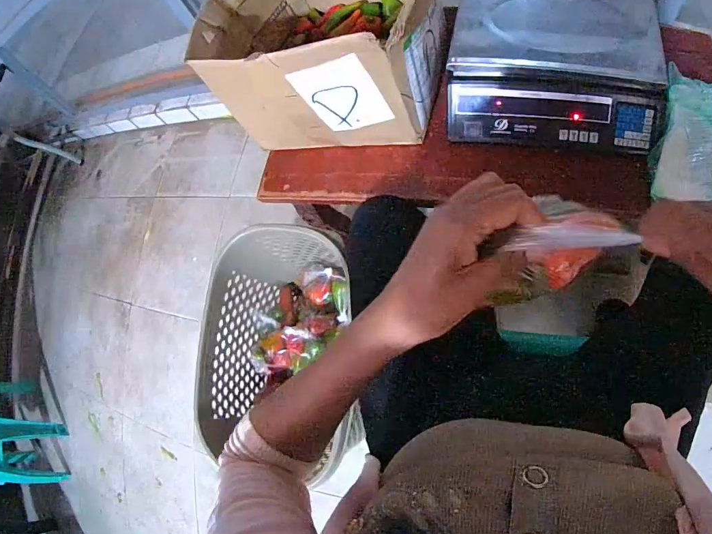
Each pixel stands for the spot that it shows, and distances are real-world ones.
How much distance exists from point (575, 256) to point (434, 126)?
1.494ft

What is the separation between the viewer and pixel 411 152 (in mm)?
671

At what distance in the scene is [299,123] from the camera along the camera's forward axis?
2.238ft

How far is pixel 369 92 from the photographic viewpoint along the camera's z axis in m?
0.542

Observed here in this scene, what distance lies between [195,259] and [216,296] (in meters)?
0.638

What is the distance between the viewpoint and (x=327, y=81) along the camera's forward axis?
20.57 inches

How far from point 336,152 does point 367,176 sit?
0.282 ft

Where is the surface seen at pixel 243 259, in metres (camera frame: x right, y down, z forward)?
(-0.225, -0.014, 0.813)

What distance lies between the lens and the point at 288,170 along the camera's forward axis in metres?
0.761

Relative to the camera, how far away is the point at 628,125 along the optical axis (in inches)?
19.92

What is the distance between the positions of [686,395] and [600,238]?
378 millimetres

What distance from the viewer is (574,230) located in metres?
0.229

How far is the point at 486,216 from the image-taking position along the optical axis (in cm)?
24.7

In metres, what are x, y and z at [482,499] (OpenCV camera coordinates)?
(0.070, 0.151, 0.231)

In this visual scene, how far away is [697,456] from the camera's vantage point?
70.0 centimetres

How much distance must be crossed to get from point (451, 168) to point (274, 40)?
0.478 m

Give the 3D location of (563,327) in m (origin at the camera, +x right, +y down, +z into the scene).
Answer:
(0.253, 0.078, 0.470)
